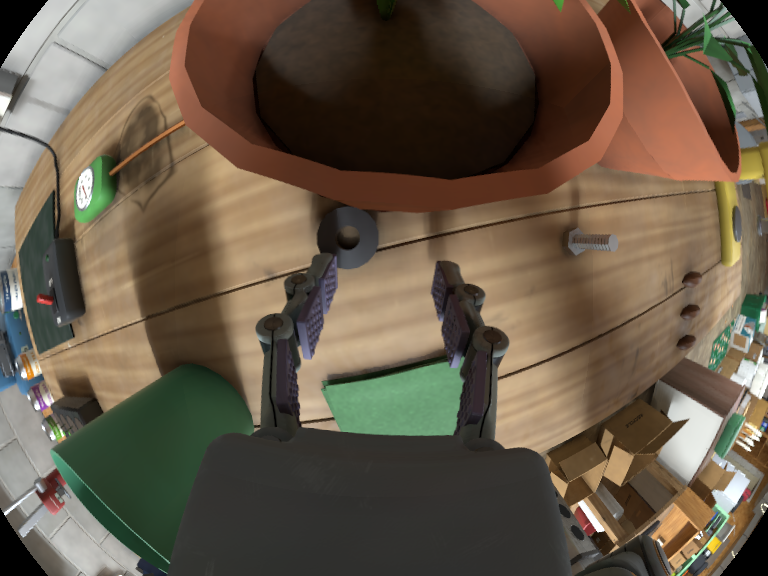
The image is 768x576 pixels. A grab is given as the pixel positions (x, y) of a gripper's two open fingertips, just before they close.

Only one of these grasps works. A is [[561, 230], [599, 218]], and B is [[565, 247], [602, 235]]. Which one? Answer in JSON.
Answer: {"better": "B", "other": "blocked"}

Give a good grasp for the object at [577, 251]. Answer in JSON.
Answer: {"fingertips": [[567, 213], [595, 271]]}

